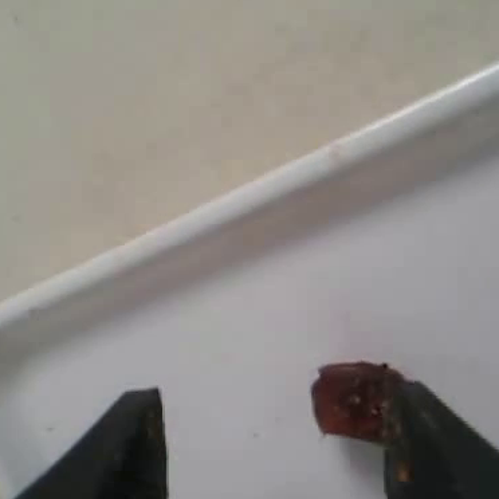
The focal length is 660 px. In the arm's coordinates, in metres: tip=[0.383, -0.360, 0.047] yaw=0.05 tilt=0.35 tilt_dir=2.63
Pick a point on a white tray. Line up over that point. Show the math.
White tray: at (444, 244)
Spot straight below the gripper: (337, 337)
Offset right in the image ≈ 0.026 m
Offset up in the image ≈ 0.027 m
Image right, in the arm's axes = (cos(yaw), sin(yaw)) = (cos(0.05), sin(0.05)) = (0.999, 0.050)
Image up, in the arm's axes = (-sin(yaw), cos(yaw)) = (-0.050, 0.999)
Move = offset right * image right + offset up * image up = 0.026 * (0.999, 0.050) + 0.027 * (-0.050, 0.999) = (0.025, 0.028) m
Goal = tip + move = (0.383, -0.360) + (0.025, 0.028) = (0.408, -0.332) m
Distance to move = sqrt(0.025^2 + 0.028^2) = 0.038 m
Already lined up (within 0.02 m)? 0.038 >= 0.02, so no
